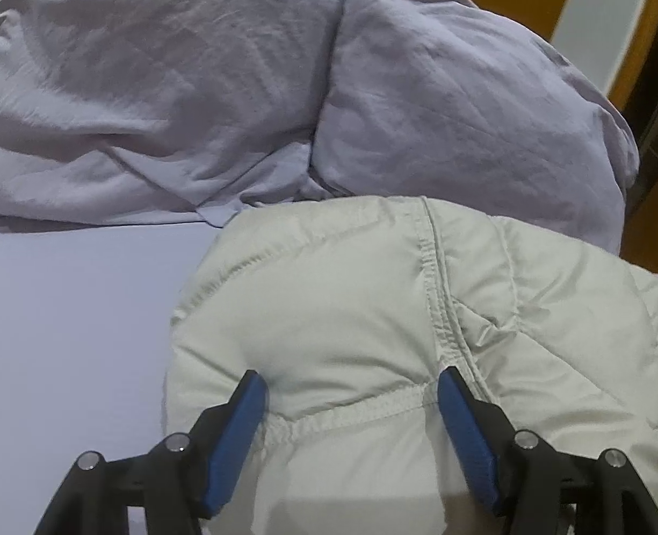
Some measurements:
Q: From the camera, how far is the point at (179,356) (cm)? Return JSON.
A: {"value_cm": 13}
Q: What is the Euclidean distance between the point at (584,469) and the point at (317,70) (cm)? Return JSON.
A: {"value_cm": 41}
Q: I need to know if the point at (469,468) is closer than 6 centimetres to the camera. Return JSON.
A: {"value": false}
